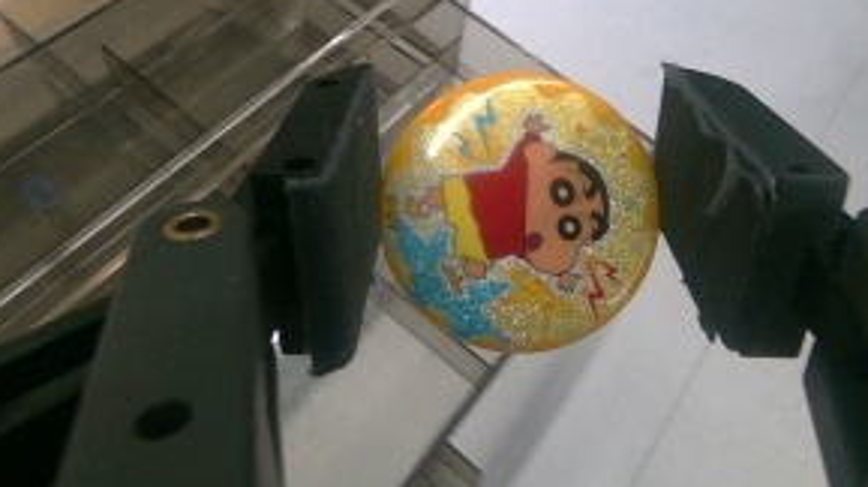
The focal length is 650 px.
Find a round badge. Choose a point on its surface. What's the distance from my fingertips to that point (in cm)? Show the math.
Where the fingertips would meet: at (503, 152), depth ≈ 10.8 cm
Round badge: at (521, 214), depth ≈ 9.0 cm
Forward = object depth − fingertip depth = 9.0 − 10.8 = -1.8 cm
Right of the fingertips ≈ 0.2 cm
Down from the fingertips ≈ 0.9 cm
Distance = √(forward² + right² + down²) = √((-1.8)² + 0.2² + 0.9²) = 2.0 cm
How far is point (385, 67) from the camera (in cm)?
17.0
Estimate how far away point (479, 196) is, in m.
0.090
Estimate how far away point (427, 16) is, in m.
0.175
